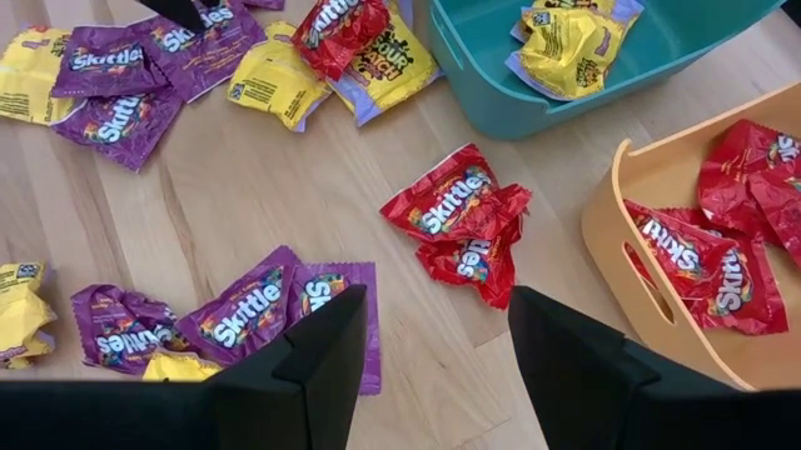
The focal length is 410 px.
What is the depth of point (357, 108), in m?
0.290
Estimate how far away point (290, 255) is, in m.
0.273
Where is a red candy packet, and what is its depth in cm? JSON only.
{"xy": [454, 206], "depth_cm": 26.1}
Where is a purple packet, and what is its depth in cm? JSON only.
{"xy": [107, 68], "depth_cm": 30.0}
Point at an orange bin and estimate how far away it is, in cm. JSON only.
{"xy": [752, 361], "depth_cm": 24.2}
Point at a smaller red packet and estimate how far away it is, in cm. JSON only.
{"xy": [471, 261], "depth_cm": 25.6}
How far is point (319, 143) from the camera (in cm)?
29.8
